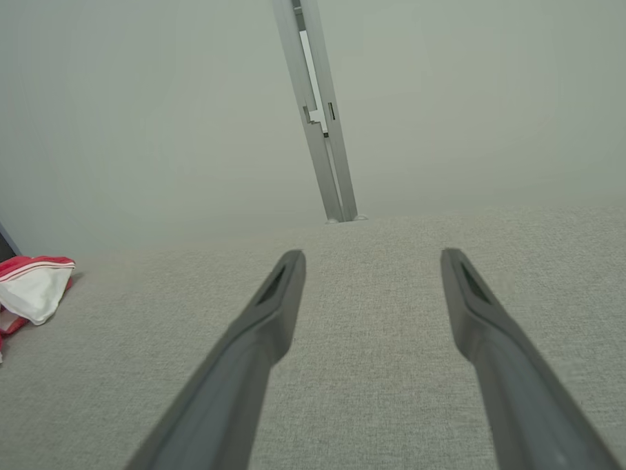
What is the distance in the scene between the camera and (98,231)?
3.312 ft

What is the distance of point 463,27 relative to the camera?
0.57 meters

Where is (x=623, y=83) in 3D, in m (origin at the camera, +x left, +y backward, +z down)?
(-0.573, -0.544, -0.282)

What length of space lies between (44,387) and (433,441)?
1.103 feet

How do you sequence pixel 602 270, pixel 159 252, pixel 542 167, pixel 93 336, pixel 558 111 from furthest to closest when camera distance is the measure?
pixel 542 167
pixel 558 111
pixel 159 252
pixel 93 336
pixel 602 270

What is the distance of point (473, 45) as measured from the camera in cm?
58.3

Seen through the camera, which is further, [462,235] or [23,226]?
[23,226]

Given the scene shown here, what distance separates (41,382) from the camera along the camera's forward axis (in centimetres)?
33.6

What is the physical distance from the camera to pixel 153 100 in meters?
0.79

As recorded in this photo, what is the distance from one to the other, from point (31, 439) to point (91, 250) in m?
0.88

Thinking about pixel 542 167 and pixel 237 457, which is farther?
pixel 542 167

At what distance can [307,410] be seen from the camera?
0.23 metres

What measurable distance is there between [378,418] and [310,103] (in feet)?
2.07

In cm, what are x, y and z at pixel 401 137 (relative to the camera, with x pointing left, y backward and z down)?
(-18.6, -69.3, -20.3)

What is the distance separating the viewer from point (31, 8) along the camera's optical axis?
2.472 ft

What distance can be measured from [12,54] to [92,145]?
0.24 m

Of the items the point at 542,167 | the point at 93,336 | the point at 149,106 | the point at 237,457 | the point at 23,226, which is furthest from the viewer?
the point at 23,226

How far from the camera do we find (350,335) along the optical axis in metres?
0.28

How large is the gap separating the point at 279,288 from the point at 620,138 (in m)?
0.81

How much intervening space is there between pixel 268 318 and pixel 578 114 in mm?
765

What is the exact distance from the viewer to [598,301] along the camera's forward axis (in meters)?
0.24

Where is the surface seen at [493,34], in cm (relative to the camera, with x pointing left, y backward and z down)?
(-32.4, -56.6, -36.1)

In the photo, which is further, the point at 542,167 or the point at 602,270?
the point at 542,167
